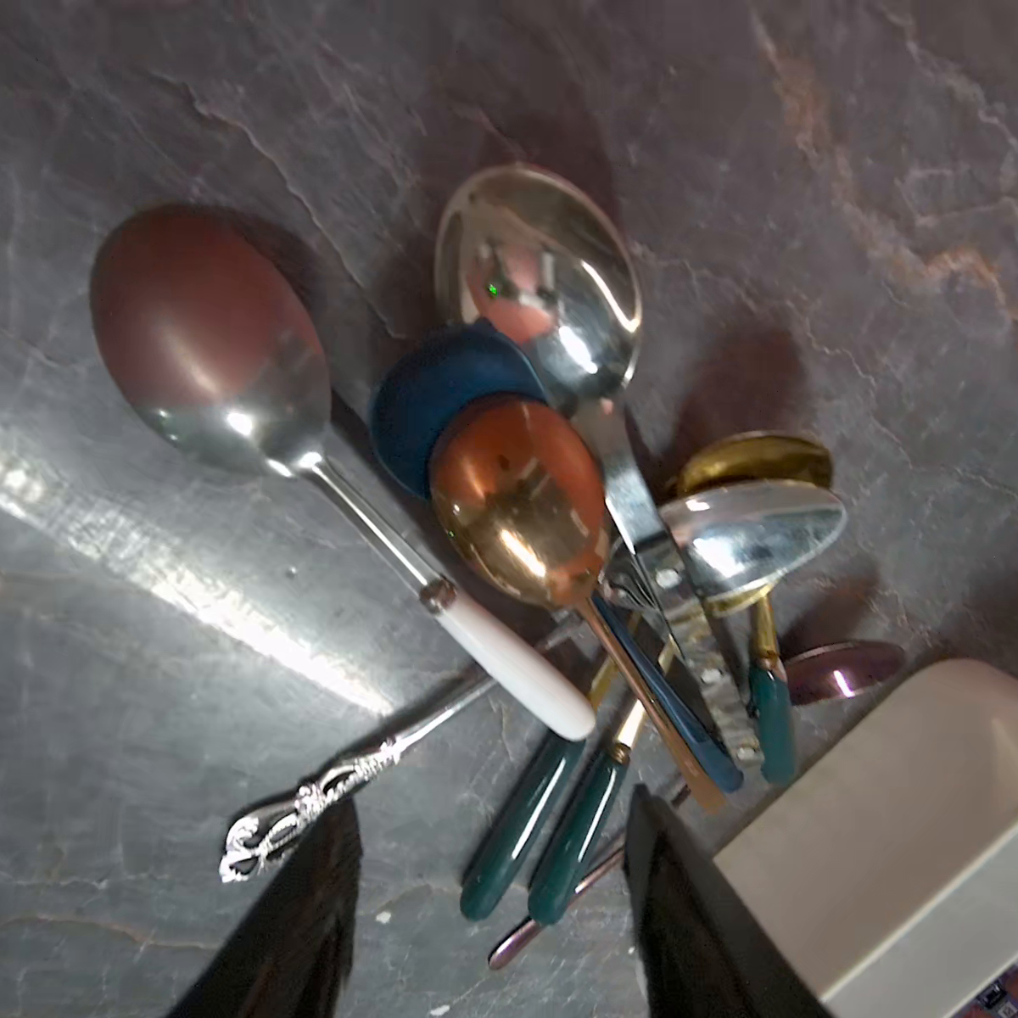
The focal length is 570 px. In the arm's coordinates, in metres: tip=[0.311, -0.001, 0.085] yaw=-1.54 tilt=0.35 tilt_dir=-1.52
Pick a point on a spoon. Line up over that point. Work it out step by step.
Spoon: pixel (205, 330)
Going straight down, the gripper lands at: (405, 584)
Error right in the image ≈ -0.034 m
Error up in the image ≈ 0.069 m
Image right, in the arm's axes = (cos(yaw), sin(yaw)) = (cos(-1.54), sin(-1.54)) = (0.031, -1.000)
Image up, in the arm's axes = (-sin(yaw), cos(yaw)) = (1.000, 0.031)
Move = error right × image right + error up × image up = -0.034 × (0.031, -1.000) + 0.069 × (1.000, 0.031) = (0.068, 0.036) m
Goal = tip + move = (0.311, -0.001) + (0.068, 0.036) = (0.379, 0.035) m
Length of the move = √(0.068² + 0.036²) = 0.077 m
Lined up before the move (within 0.02 m)? 0.077 ≥ 0.02, so no
